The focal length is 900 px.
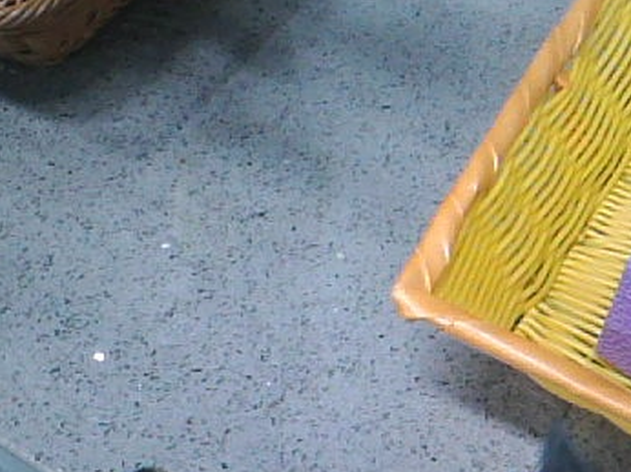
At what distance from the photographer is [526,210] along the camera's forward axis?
362 mm

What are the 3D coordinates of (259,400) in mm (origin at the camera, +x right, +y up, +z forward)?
(-22, -66, 360)

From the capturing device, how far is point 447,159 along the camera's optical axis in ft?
1.441

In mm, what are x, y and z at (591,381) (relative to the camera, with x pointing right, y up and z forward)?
(88, -46, 281)

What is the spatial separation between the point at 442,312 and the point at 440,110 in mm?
187

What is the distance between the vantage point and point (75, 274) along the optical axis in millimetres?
405

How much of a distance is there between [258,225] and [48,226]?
98 mm

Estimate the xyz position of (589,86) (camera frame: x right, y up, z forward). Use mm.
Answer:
(123, 67, 406)

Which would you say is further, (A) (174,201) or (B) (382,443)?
(A) (174,201)

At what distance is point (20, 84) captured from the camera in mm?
486

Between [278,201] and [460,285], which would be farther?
[278,201]

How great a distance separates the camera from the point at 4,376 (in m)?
0.373

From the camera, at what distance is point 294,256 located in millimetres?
406

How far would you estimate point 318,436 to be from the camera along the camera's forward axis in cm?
34.9

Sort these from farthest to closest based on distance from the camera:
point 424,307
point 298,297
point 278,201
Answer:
point 278,201, point 298,297, point 424,307

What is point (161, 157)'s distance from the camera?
449 mm

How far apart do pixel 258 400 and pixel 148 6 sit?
26.5 centimetres

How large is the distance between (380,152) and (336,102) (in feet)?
0.136

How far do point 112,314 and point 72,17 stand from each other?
15.6cm

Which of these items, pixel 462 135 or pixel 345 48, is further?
pixel 345 48

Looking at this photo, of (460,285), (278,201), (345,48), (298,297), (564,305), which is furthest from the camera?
(345,48)

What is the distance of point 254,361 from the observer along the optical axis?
1.221ft

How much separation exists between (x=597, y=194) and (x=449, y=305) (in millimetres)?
134
